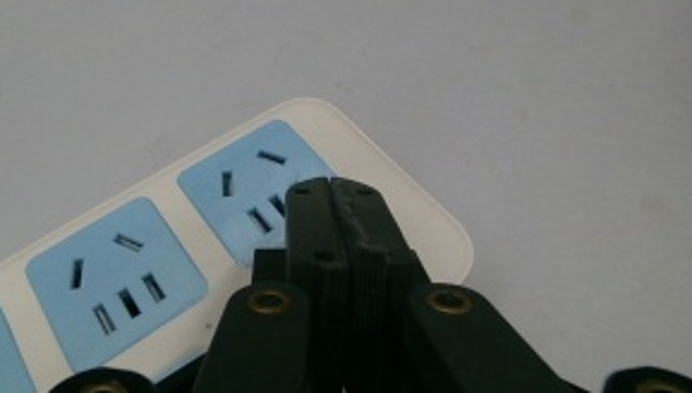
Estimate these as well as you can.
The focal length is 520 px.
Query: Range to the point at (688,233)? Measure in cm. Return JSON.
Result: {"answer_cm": 16}
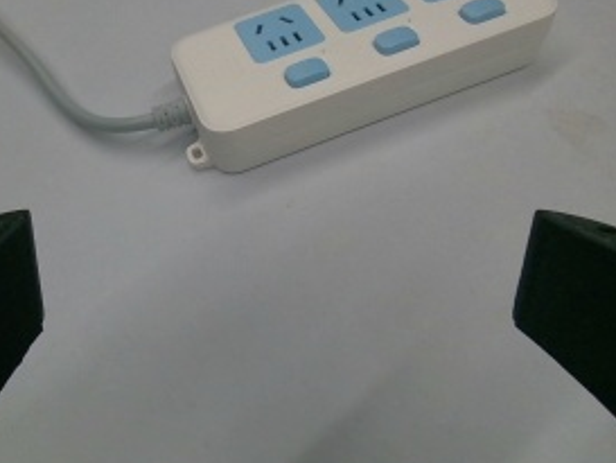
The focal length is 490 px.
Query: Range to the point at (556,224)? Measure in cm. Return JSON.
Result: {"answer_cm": 9}
